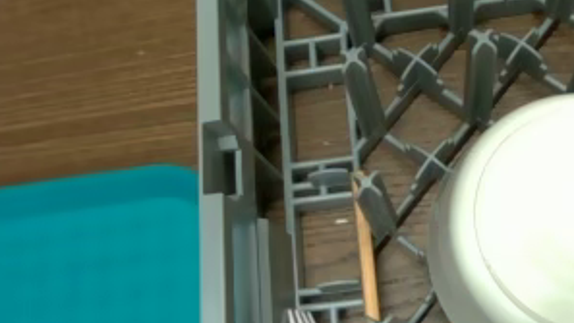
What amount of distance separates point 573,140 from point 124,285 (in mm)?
237

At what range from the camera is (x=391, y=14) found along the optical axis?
339 mm

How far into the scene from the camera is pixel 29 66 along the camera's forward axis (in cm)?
41.0

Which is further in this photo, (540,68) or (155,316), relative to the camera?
(155,316)

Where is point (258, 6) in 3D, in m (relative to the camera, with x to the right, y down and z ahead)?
(-0.014, -0.079, 0.323)

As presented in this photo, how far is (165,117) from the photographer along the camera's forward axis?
37.4cm

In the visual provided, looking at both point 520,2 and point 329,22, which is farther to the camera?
point 329,22

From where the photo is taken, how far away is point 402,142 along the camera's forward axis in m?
0.32

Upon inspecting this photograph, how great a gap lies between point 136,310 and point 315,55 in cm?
16.4

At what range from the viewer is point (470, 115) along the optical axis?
11.88 inches

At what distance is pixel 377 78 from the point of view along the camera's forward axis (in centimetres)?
34.0

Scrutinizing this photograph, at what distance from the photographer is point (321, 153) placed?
1.106 ft

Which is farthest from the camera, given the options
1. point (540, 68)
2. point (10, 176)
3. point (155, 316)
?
point (10, 176)

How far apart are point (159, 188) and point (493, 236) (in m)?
0.20

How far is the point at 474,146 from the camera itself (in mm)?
227

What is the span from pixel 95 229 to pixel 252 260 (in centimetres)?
13.2

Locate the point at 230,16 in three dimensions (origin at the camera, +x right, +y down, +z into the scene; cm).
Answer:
(-2.4, -6.4, 28.0)

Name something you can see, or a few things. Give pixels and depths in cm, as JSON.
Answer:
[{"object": "chopstick", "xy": [373, 308], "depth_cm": 28.9}, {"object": "grey dish rack", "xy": [232, 86], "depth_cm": 27.2}]
